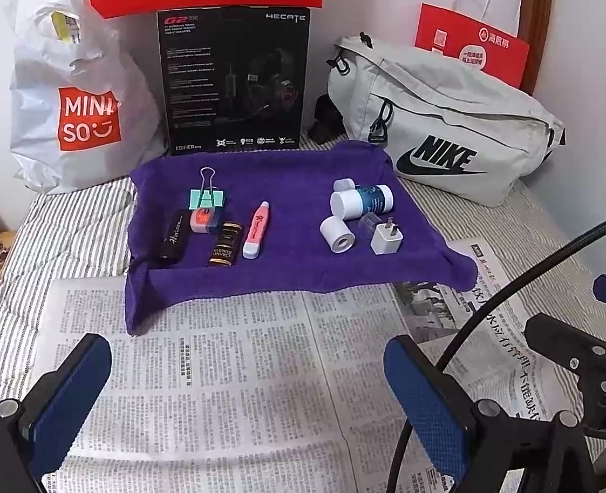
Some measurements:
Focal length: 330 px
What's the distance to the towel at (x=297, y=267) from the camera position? The camera is 30.8 cm from the towel at (x=297, y=267).
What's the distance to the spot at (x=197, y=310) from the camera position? The camera is 30.1 cm from the spot at (x=197, y=310).
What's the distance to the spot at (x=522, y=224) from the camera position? The camera is 48.0 cm from the spot at (x=522, y=224).
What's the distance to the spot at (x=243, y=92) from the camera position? The camera is 43.9 cm from the spot at (x=243, y=92).
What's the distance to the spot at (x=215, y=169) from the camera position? The camera is 43.1 cm from the spot at (x=215, y=169).
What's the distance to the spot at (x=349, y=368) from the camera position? The camera is 27.8 cm from the spot at (x=349, y=368).
